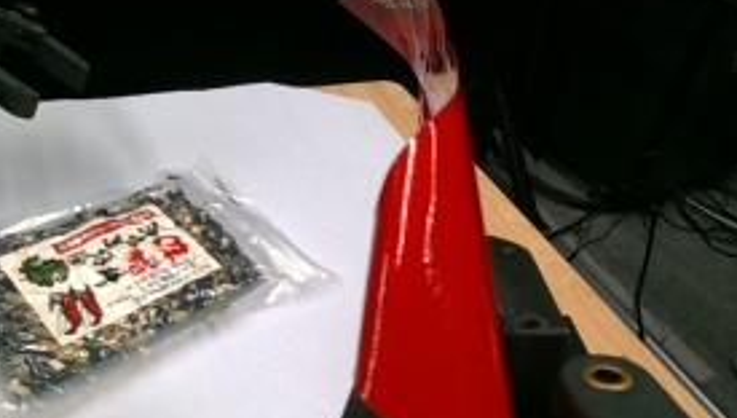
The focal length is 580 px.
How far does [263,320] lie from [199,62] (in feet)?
3.006

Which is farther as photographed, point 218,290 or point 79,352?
point 218,290

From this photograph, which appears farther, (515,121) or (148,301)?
(515,121)

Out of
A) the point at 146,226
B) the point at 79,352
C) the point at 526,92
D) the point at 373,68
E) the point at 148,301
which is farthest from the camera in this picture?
the point at 526,92

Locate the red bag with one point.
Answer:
[432,296]

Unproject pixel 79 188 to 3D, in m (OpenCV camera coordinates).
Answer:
(-0.252, -0.017, 0.533)

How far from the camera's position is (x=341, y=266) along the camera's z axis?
1.619 feet

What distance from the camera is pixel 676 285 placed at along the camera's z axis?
1557 mm

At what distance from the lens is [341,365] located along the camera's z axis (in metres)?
0.414

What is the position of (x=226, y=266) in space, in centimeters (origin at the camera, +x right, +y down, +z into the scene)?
(-10.9, 4.5, 46.1)

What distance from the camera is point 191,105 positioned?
0.663 metres

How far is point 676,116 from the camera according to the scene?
1491mm

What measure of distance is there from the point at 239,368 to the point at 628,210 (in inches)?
64.87

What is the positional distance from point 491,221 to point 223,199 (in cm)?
26.0

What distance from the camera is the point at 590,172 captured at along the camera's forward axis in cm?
176.3

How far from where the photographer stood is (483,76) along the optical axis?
5.434 feet

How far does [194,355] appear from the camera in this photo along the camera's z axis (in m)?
0.409

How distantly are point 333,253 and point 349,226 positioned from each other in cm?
3.9
